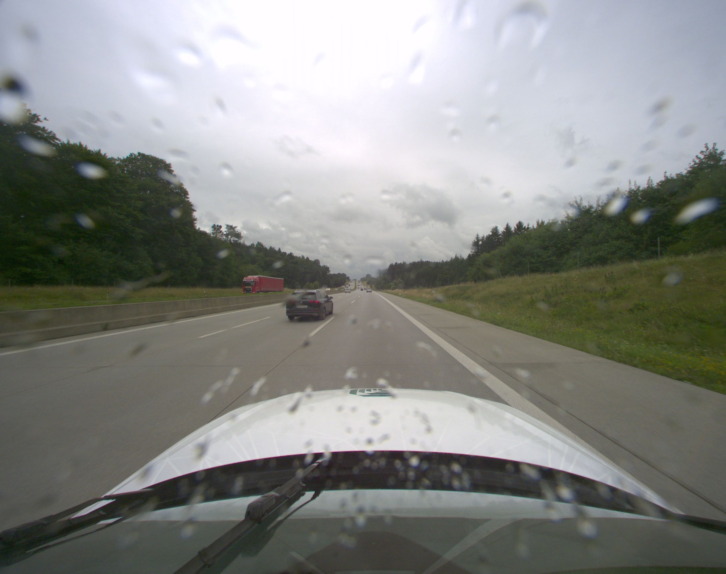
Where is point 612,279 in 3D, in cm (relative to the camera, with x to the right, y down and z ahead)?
(1304, -31, 1448)

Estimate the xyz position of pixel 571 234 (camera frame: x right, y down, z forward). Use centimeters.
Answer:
(2672, -661, 3575)

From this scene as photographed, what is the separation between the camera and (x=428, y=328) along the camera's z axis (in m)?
9.84

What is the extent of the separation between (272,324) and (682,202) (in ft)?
118

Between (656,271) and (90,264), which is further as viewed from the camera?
(90,264)

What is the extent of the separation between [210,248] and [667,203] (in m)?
81.4

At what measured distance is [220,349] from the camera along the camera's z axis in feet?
22.6

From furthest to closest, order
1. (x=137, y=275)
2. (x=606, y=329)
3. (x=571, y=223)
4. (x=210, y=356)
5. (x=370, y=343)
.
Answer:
(x=137, y=275)
(x=571, y=223)
(x=606, y=329)
(x=370, y=343)
(x=210, y=356)

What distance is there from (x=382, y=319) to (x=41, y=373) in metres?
10.4

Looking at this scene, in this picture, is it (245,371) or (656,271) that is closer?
(245,371)

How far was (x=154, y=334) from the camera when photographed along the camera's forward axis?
9.41 metres

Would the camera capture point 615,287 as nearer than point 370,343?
No

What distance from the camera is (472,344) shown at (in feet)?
23.4

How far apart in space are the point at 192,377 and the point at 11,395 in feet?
7.59

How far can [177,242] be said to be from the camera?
55438mm

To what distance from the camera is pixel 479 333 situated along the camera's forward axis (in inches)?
342

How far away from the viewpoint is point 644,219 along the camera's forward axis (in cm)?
2755

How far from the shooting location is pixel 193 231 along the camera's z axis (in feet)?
201

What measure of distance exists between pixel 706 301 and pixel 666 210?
2537cm

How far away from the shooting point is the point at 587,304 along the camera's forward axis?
12.6m

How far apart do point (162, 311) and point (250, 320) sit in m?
4.54

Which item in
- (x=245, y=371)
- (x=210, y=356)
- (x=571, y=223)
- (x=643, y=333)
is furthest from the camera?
(x=571, y=223)

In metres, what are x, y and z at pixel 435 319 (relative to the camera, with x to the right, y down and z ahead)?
(3.09, 1.55, 12.47)
